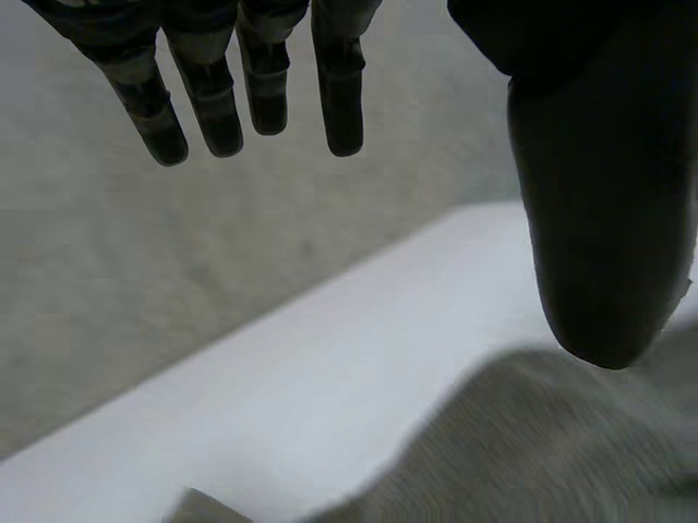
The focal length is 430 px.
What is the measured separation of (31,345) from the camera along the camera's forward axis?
506 millimetres

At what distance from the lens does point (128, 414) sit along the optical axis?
1.698 ft

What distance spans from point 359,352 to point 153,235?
1.079 ft

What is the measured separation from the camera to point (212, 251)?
0.637 meters

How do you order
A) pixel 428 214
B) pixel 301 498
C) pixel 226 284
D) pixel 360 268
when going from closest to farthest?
pixel 301 498 < pixel 226 284 < pixel 360 268 < pixel 428 214

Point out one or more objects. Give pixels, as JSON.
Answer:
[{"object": "cloth", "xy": [544, 447]}]

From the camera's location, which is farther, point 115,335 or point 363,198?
point 363,198

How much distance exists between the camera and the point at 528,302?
1.552 feet

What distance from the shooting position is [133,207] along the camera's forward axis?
0.567 metres

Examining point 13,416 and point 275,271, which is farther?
point 275,271

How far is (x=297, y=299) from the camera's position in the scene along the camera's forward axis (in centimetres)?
72.2

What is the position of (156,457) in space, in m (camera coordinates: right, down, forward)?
(-0.194, 0.192, 0.425)

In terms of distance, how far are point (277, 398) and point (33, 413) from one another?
31.2cm

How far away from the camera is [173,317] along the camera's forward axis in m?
0.607

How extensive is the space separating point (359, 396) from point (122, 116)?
1.522 ft

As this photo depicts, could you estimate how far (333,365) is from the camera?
0.478 meters

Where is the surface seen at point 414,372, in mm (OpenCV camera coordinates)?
(62, 103, 411)

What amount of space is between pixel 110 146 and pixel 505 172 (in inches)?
35.53
